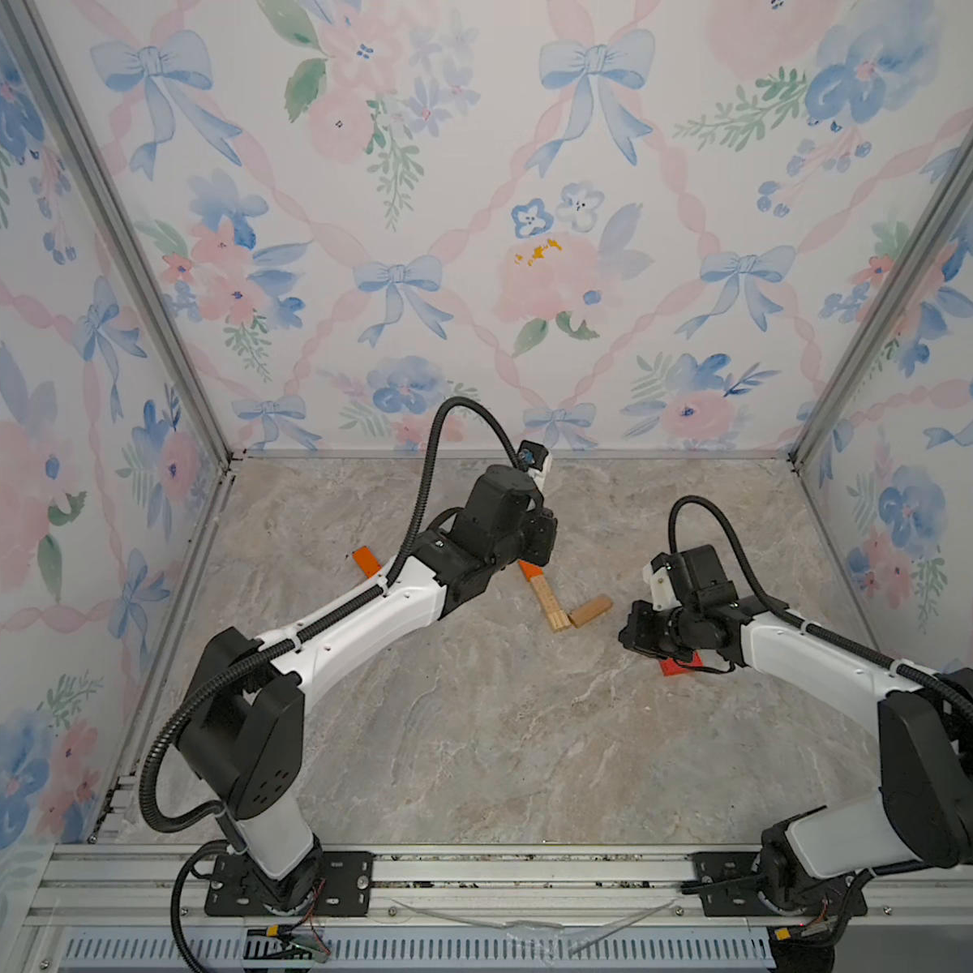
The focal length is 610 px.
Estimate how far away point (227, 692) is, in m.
0.504
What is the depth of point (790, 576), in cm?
106.4
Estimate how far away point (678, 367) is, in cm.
111.9
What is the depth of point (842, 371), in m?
1.092
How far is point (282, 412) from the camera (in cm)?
119.2
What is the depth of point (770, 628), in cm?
61.8
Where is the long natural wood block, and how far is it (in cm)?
(552, 607), 100.3 cm
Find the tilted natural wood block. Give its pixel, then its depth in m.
(591, 610), 1.004 m
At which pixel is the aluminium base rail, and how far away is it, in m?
(601, 910), 0.745 m
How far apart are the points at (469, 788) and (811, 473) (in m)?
0.941
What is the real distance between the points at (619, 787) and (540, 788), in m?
0.111
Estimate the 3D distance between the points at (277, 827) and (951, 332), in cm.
109.5
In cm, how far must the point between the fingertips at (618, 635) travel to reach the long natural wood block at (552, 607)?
12.5
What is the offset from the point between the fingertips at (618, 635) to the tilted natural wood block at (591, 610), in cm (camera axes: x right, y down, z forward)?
-2.5, -2.6, 8.3
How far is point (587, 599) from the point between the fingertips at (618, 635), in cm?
11.2
